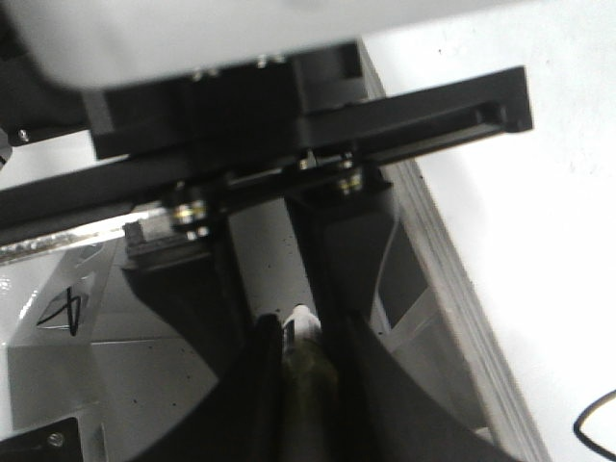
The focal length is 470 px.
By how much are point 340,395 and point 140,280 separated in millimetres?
48

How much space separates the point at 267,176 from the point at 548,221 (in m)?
0.17

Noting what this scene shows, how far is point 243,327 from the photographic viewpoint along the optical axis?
0.11 m

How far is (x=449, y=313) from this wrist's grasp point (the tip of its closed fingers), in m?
0.14

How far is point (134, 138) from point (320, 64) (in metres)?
0.04

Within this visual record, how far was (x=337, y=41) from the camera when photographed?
51 mm

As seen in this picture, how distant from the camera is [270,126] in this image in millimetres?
95

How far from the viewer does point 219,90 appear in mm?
90

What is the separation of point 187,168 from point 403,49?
22.4 cm

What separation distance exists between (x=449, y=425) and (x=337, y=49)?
0.08 m

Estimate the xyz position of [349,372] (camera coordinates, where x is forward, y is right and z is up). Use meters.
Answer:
(0.089, 0.007, -0.028)

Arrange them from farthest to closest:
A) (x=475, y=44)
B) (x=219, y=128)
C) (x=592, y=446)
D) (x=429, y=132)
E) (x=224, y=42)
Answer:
(x=475, y=44) → (x=592, y=446) → (x=429, y=132) → (x=219, y=128) → (x=224, y=42)

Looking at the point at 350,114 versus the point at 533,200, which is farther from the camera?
the point at 533,200

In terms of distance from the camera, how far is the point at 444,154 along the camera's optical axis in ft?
0.85

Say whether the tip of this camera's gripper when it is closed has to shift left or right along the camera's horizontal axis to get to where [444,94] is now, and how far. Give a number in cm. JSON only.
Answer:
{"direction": "right", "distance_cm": 3.4}

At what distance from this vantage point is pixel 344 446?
0.277 feet

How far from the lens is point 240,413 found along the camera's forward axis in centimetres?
7.2

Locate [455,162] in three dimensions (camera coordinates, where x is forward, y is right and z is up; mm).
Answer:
(255, 78, 32)

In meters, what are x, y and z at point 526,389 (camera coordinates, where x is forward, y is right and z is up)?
(0.218, 0.098, -0.077)

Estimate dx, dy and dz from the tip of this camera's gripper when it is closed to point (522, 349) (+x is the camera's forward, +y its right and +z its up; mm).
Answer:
(104, 97, -28)

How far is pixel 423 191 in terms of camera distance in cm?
26.3

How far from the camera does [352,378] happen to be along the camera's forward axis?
0.09m

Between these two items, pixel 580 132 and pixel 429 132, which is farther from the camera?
pixel 580 132

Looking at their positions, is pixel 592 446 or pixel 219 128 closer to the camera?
pixel 219 128

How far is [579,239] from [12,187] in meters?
0.21

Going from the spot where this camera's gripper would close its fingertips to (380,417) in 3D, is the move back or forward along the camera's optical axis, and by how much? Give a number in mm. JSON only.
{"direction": "back", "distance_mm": 47}

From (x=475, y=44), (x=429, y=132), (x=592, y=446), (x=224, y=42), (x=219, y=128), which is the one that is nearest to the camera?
(x=224, y=42)
